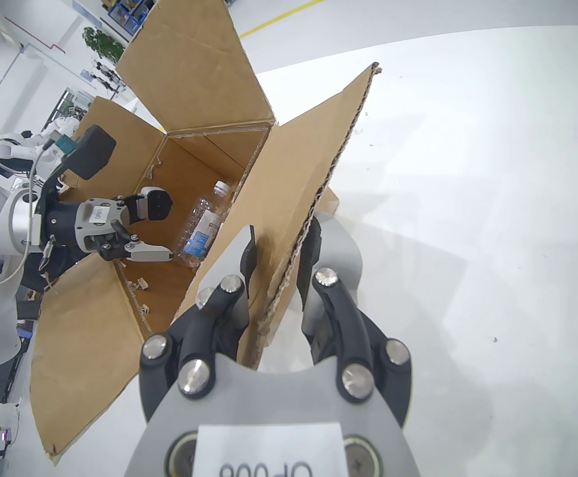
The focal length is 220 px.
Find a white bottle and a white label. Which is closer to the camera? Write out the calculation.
White bottle: at (197, 237), depth ≈ 39.0 cm
White label: at (300, 449), depth ≈ 4.5 cm
Depths: 4.5 < 39.0
Answer: white label
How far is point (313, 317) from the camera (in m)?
0.080
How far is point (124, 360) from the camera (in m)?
0.201
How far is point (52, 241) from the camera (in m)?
0.247
